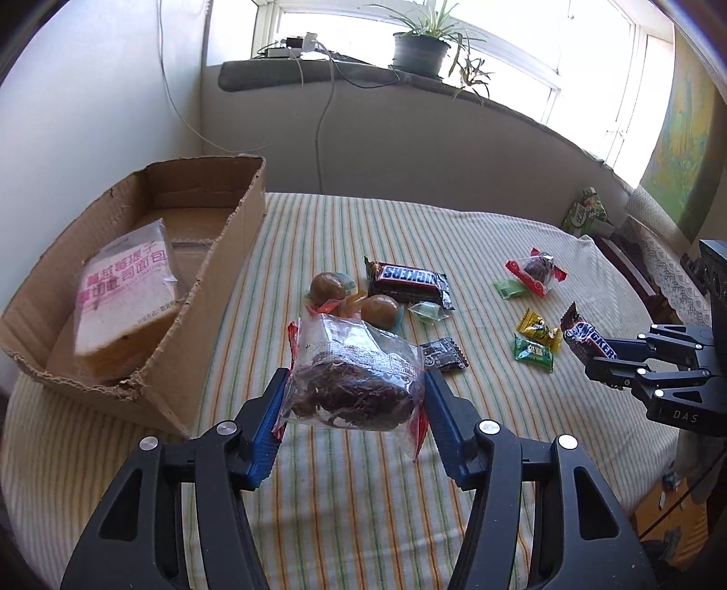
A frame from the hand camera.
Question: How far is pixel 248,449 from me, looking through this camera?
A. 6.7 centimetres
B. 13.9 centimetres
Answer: A

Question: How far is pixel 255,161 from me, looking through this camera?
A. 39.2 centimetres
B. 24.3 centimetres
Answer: B

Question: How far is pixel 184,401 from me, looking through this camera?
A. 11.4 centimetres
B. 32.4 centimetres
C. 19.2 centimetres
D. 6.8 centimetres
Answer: A

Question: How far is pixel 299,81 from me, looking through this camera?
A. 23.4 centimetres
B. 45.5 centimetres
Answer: B

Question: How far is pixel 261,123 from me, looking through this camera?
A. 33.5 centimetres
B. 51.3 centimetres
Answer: B

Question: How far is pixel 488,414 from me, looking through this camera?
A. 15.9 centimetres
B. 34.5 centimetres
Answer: A

